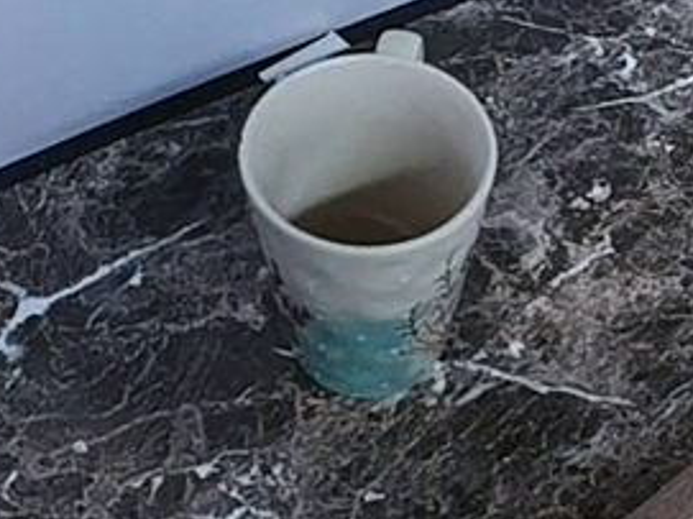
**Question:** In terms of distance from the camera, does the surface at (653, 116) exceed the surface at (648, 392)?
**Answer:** Yes.

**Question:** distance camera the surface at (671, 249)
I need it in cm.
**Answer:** Approximately 44.6 centimetres.

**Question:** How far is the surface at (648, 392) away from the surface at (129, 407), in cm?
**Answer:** Roughly 24.6 centimetres.

